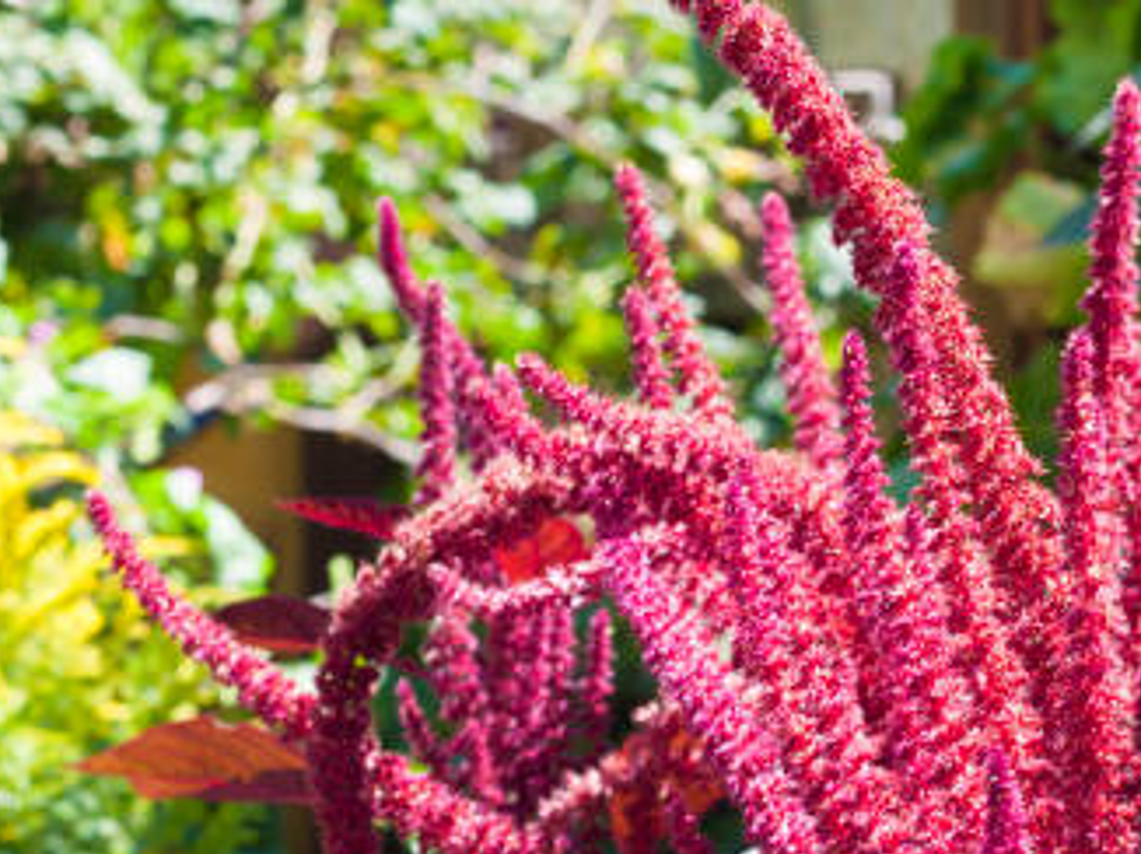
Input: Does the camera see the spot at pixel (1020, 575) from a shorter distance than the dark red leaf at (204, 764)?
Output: yes
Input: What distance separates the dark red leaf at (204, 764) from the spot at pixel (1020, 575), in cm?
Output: Close to 23.7 cm.
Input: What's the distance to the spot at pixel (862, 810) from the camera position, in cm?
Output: 49.0 cm or so.
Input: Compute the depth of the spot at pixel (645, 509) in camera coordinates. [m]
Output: Close to 0.525 m.
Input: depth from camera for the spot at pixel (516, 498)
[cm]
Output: I'd say 51.6 cm.
